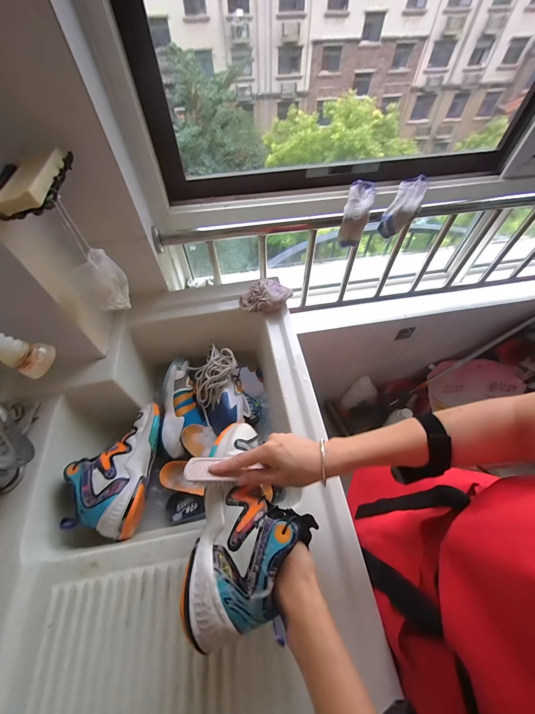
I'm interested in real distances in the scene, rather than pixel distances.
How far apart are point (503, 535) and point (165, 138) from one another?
33.15 inches

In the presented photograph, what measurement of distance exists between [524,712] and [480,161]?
45.55 inches

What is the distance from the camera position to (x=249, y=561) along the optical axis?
0.941 feet

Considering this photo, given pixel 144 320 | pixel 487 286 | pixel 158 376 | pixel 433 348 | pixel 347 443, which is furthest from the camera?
pixel 433 348

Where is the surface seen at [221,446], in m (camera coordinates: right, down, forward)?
(-0.068, 0.133, 0.402)

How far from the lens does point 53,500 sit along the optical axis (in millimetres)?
486

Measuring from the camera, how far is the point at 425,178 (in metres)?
0.795

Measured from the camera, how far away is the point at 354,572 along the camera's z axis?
39.1 cm

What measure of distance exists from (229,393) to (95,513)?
326 millimetres

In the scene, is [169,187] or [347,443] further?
[169,187]

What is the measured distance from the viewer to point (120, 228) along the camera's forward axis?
2.204 ft

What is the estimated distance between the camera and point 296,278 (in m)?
1.280

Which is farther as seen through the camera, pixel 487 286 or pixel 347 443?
pixel 487 286

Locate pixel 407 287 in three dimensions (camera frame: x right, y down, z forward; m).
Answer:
(0.616, -0.306, 1.191)

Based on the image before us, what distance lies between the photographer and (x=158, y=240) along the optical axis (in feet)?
2.137

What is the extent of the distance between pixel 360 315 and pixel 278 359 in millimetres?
589

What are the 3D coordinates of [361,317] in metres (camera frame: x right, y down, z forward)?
(0.363, -0.154, 1.049)

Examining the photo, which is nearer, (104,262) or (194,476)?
(194,476)

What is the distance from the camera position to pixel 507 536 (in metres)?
0.181

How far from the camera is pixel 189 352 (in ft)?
2.462

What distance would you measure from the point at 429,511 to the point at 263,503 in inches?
9.47

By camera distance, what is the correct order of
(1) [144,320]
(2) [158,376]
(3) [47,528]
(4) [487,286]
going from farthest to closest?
1. (4) [487,286]
2. (2) [158,376]
3. (1) [144,320]
4. (3) [47,528]

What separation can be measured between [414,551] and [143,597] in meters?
0.375
